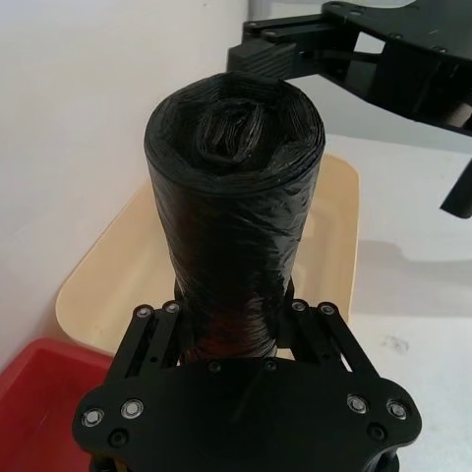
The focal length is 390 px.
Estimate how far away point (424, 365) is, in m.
0.371
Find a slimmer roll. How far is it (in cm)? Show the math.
Location: (235, 140)
Opposite edges: (160, 218), (307, 212)
Size in the image = √((307 - 160)² + (218 - 212)²) = 147 px
True size ≈ 3.8 cm
Depth = focal length · true size / size in the image = 390 · 3.8 / 147 = 10.1 cm
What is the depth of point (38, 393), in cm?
29.8
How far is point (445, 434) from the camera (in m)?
0.322
